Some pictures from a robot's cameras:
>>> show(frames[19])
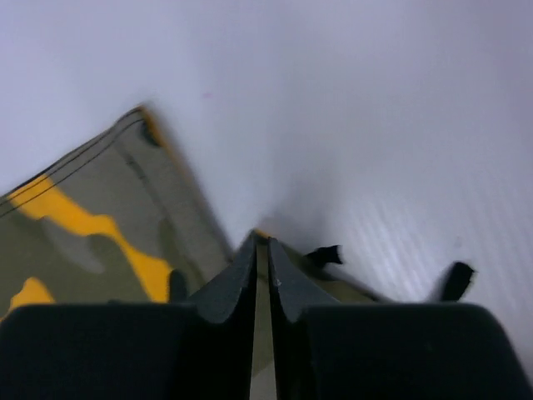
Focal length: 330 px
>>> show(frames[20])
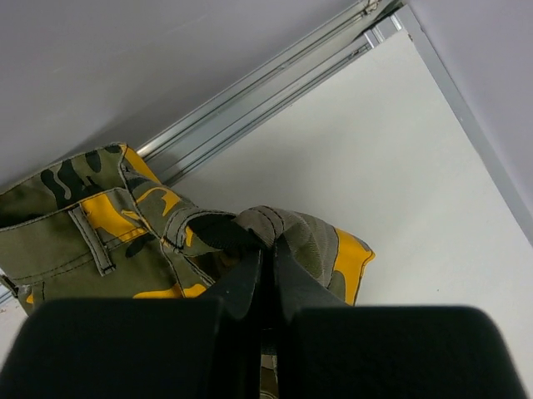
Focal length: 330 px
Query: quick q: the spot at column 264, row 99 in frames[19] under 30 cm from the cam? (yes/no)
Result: yes
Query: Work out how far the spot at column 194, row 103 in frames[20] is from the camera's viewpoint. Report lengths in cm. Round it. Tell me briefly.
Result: 36 cm from the camera.
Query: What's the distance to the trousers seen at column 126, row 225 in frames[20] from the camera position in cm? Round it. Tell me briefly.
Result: About 31 cm.
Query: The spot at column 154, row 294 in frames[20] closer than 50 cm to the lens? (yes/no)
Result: yes
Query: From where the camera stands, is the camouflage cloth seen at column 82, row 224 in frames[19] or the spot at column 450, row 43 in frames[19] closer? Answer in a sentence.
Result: The spot at column 450, row 43 in frames[19] is closer.
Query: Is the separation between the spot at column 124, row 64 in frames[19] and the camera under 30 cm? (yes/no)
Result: yes
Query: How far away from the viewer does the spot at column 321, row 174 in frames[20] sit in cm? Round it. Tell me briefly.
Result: Close to 36 cm.
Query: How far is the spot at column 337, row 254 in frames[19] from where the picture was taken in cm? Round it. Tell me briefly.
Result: About 17 cm from the camera.
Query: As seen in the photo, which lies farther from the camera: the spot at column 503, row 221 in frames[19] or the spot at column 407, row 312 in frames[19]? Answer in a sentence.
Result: The spot at column 503, row 221 in frames[19] is the more distant one.
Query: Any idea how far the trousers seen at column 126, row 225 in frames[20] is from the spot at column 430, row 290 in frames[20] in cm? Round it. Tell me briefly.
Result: About 35 cm.
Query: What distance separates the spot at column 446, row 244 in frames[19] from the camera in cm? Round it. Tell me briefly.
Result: Somewhere near 16 cm.
